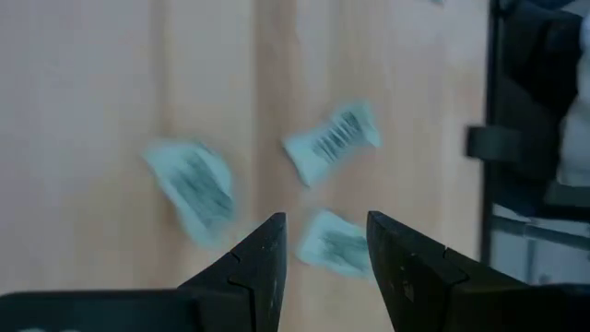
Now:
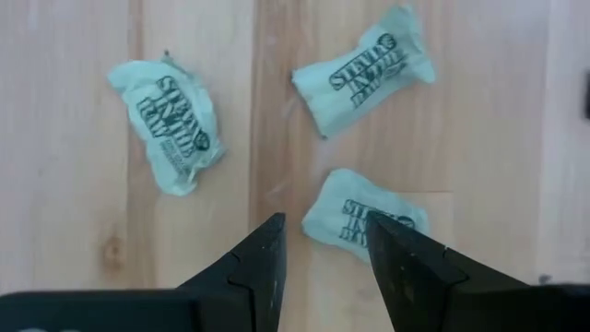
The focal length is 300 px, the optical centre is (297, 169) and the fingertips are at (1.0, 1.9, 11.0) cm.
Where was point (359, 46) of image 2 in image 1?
[332, 122]
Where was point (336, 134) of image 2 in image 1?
[315, 183]
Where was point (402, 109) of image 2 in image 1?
[358, 166]
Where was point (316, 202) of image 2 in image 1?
[302, 235]
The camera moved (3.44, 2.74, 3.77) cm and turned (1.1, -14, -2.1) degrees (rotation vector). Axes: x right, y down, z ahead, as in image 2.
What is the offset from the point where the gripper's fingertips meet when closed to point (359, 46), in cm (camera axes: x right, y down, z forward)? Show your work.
In image 1: (332, 122)
Lens distortion: small
With the camera's turn undone = (332, 122) rotated by (-1.1, 14, 2.1) degrees = (412, 128)
Parallax in y = 128 - 46 = 82 px
Pixels from centre = 128 - 169 = -41 px
Depth = (focal length · move down - pixels from centre · move ahead) / parallax = (300 · 2.74 - (-41) · 3.77) / 82 = (822 - (-154.57)) / 82 = 976.57 / 82 = 11.9 cm
Right of the camera = (x - centre x) · depth / focal length = (359 - 297) · 11.9 / 300 = 2.5 cm
Down from the camera = (y - centre y) · depth / focal length = (46 - 169) · 11.9 / 300 = -4.9 cm
Offset = (right, down, depth) - fingertips = (2.5, -4.9, 11.9) - (1.0, 1.9, 11.0) = (1.5, -6.8, 0.9) cm
If I closed now, would that point be between the fingertips? no
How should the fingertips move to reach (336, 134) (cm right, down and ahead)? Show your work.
In image 1: (315, 183)
Lens distortion: small
With the camera's turn undone = (315, 183) rotated by (-1.1, 14, 2.1) degrees = (391, 192)
Parallax in y = 192 - 134 = 58 px
Pixels from centre = 192 - 169 = 23 px
Depth = (focal length · move down - pixels from centre · move ahead) / parallax = (300 · 2.74 - 23 · 3.77) / 58 = (822 - 86.71) / 58 = 735.29 / 58 = 12.7 cm
Right of the camera = (x - centre x) · depth / focal length = (336 - 297) · 12.7 / 300 = 1.7 cm
Down from the camera = (y - centre y) · depth / focal length = (134 - 169) · 12.7 / 300 = -1.5 cm
Offset = (right, down, depth) - fingertips = (1.7, -1.5, 12.7) - (1.0, 1.9, 11.0) = (0.7, -3.4, 1.7) cm
If I closed now, would that point be between the fingertips? no
